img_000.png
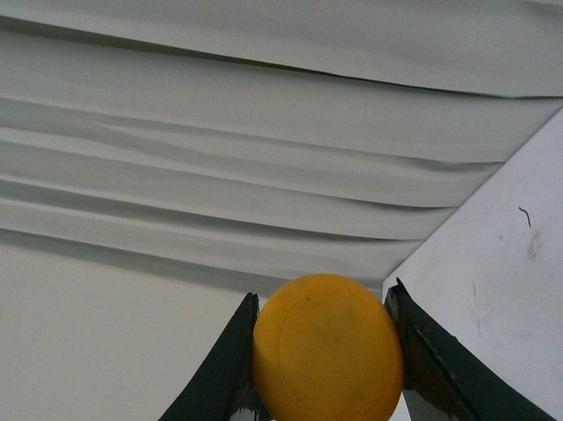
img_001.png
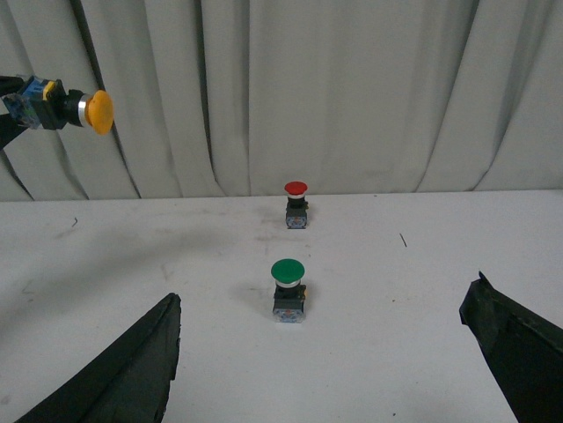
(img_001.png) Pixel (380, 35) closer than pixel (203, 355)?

no

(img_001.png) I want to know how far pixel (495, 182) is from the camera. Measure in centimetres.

It's about 67.7 centimetres away.

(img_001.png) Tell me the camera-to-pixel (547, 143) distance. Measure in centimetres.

62.1 centimetres from the camera.

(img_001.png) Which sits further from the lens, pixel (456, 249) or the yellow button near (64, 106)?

Pixel (456, 249), I'd say.

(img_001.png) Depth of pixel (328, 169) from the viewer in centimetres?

The depth is 66.2 centimetres.

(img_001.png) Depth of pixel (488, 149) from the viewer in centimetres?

63.1 centimetres, roughly.

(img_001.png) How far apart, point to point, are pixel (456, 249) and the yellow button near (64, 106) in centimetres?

Looks like 53.6 centimetres.

